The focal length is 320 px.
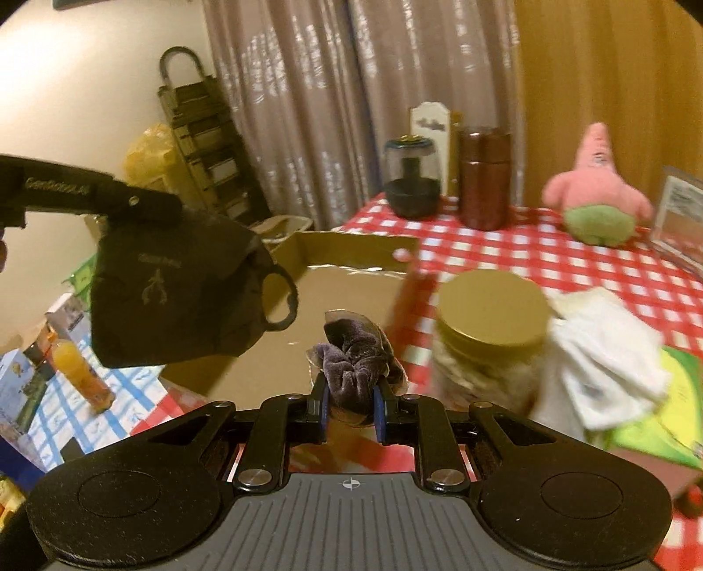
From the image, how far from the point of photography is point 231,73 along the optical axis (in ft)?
5.662

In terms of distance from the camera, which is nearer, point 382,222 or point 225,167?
point 382,222

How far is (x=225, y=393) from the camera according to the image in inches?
14.43

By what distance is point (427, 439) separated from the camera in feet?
0.234

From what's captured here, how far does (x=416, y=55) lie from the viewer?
1184 millimetres

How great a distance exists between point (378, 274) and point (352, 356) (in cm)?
39.3

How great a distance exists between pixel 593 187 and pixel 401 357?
18.35 inches

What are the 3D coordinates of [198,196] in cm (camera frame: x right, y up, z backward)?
(-98.0, 69.7, -188.2)

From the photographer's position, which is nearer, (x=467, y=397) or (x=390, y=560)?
(x=390, y=560)

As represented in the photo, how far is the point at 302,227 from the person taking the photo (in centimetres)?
208.4

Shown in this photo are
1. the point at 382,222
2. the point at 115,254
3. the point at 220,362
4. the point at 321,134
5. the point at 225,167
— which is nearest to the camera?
the point at 115,254

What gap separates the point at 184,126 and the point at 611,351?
2292 mm

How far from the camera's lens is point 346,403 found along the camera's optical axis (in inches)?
4.85

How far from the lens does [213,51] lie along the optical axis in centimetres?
165.7

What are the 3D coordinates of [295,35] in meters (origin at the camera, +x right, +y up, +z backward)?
(-0.312, 1.512, -1.376)

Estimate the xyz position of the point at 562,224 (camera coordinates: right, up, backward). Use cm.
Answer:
(43.7, 16.4, -56.4)

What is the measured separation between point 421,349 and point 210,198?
2.023 meters

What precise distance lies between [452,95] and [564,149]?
39.83 inches

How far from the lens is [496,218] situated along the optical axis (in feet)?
1.918

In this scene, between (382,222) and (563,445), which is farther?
(382,222)

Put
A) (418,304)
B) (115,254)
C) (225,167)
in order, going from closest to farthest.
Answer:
(115,254)
(418,304)
(225,167)

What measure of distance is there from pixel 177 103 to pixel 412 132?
5.024 ft

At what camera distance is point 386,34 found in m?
1.207
